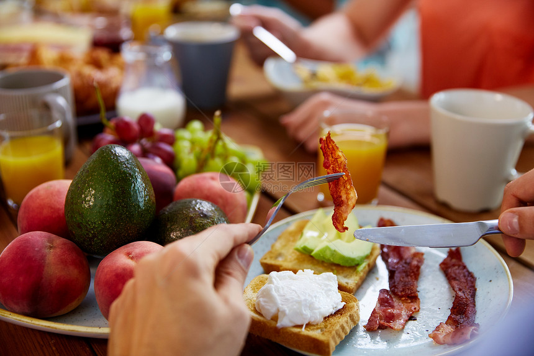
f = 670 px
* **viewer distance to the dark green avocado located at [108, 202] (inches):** 21.7
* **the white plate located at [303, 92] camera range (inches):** 39.5
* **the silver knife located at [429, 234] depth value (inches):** 22.2
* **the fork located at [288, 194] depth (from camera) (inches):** 21.5
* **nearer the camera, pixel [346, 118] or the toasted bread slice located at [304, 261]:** toasted bread slice located at [304, 261]
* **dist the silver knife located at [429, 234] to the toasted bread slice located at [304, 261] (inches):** 5.1
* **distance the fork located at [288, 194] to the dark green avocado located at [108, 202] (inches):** 5.8
